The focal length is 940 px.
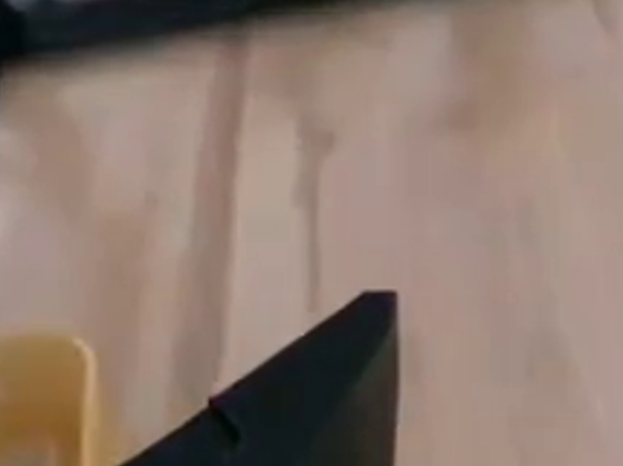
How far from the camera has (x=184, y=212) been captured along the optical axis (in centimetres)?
53.5

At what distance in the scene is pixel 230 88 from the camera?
0.614 meters

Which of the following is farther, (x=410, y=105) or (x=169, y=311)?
(x=410, y=105)

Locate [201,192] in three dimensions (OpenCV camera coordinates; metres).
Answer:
(-0.060, -0.024, 0.544)

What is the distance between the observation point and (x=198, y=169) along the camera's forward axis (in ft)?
1.840

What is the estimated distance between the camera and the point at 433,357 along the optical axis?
0.419m

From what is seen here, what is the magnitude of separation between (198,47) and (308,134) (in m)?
0.144

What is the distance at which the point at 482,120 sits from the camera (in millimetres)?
531

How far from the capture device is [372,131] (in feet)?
1.793

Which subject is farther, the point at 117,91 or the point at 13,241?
the point at 117,91

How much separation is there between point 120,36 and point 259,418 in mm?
637

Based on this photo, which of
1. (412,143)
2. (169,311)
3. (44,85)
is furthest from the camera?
(44,85)

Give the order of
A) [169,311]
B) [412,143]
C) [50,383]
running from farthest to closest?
1. [412,143]
2. [169,311]
3. [50,383]

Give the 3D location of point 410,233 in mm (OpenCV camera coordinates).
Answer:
(52, 0, 480)

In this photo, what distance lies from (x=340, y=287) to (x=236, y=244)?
7.0 cm

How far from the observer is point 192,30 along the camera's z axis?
67.5cm

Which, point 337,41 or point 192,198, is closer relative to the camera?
point 192,198

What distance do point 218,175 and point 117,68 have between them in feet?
0.523

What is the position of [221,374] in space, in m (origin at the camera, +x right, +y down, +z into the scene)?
(-0.039, 0.064, 0.444)

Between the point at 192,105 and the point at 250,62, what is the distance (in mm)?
52

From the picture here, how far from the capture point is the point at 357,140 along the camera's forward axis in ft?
1.790

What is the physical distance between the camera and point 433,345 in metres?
0.424

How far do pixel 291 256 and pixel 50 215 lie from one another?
157mm
